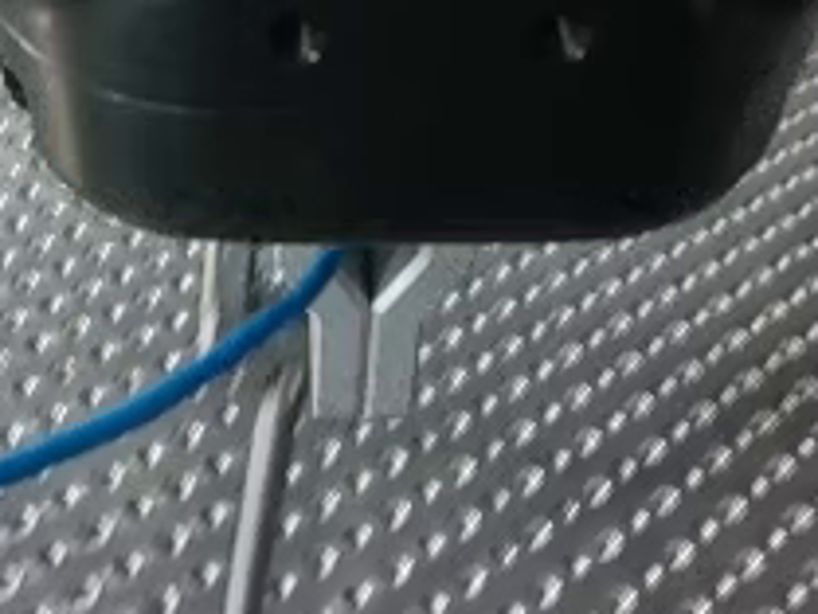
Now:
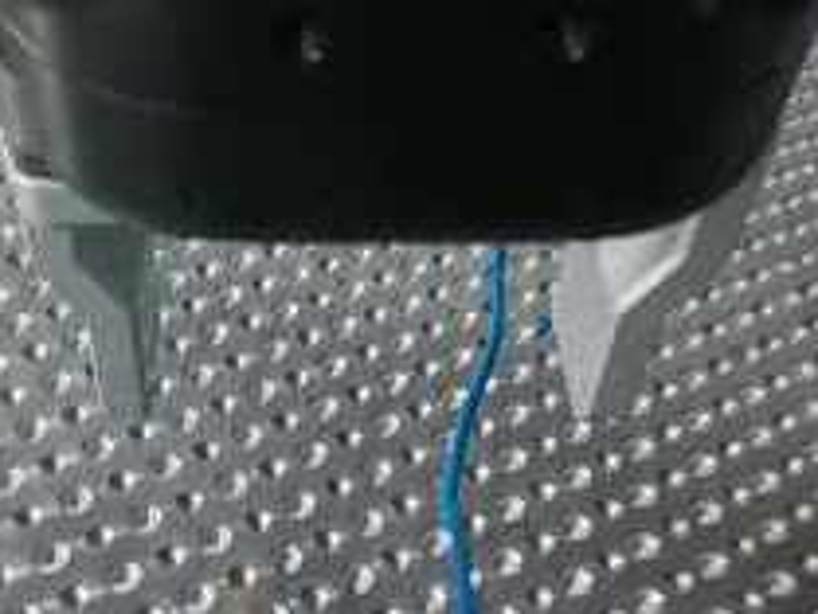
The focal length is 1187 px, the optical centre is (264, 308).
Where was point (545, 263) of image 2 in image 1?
hidden
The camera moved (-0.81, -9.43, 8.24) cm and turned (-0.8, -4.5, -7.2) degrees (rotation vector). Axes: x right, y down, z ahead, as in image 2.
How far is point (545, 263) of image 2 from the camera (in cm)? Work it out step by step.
Same point in image 1: hidden, so can't triangulate
Depth by eye ≈ 44.5 cm
